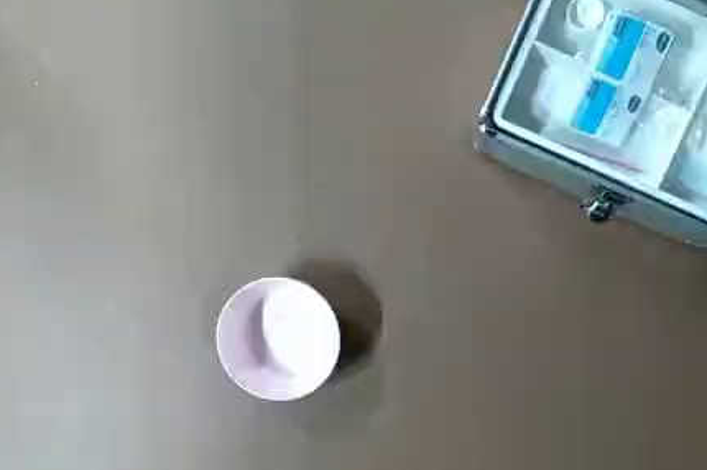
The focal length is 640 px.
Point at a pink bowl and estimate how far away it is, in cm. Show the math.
Position in the image: (278, 337)
Edges: (278, 278), (278, 401)
Size in pixels = 401 - 278 = 123 px
Real size ~ 12.0 cm
Distance = focal length * real size / size in pixels = 640 * 12.0 / 123 = 62.4 cm
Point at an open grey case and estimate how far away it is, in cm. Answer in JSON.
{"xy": [666, 81], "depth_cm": 50.6}
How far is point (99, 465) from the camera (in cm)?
67.1
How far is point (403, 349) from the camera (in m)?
0.645
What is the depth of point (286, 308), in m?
0.644
